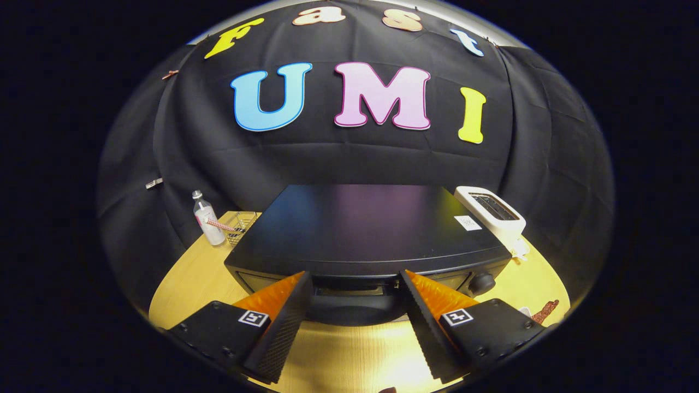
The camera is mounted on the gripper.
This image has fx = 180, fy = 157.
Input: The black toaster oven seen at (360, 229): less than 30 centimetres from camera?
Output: yes
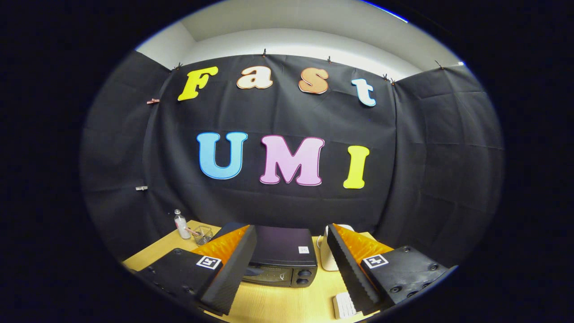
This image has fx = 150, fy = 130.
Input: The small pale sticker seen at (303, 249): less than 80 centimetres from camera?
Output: yes
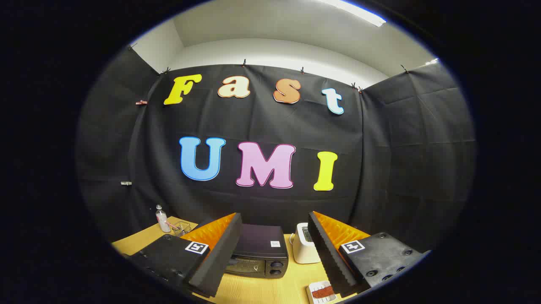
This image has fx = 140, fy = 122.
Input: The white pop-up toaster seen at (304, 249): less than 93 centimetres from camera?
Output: yes
